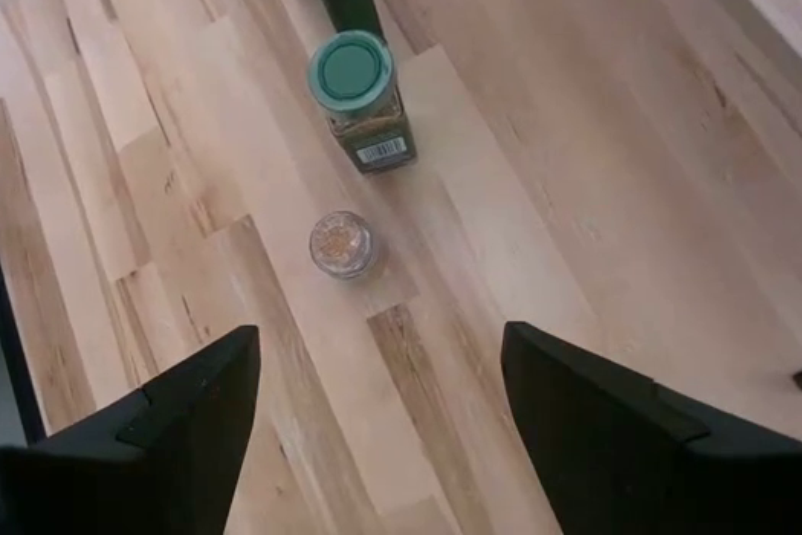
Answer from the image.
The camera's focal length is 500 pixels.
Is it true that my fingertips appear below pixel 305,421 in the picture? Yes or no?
No.
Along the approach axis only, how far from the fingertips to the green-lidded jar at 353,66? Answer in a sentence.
Only counting the approach direction, the green-lidded jar at 353,66 is forward of the fingertip plane by 0.177m.
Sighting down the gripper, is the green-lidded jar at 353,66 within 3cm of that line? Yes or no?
no
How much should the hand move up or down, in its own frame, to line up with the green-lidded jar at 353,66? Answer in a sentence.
The TCP, moving up or down in the gripper's frame to center on the green-lidded jar at 353,66, needs to go 0.059m up.
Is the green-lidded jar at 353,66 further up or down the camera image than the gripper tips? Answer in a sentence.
The green-lidded jar at 353,66 is further up in the camera image.
